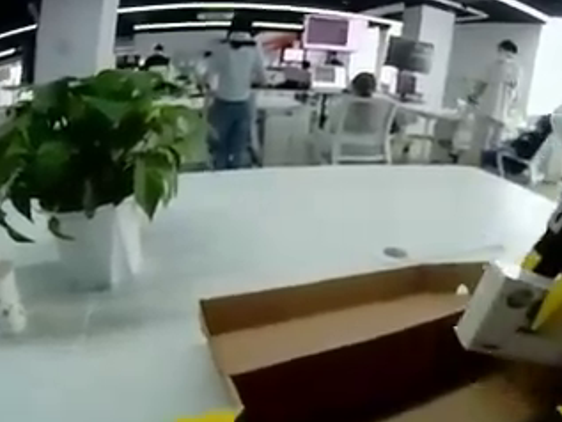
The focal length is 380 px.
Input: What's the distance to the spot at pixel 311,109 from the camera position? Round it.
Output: 3.22 m
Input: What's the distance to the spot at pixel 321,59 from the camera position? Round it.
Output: 3.63 m
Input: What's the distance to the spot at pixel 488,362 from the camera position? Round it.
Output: 0.34 m
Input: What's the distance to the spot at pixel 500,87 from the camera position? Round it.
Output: 2.96 m
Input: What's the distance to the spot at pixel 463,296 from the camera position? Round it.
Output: 0.39 m
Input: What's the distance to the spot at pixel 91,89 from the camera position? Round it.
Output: 0.39 m
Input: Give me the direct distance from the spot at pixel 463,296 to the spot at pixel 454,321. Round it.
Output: 0.10 m
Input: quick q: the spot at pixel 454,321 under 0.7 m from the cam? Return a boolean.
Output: True
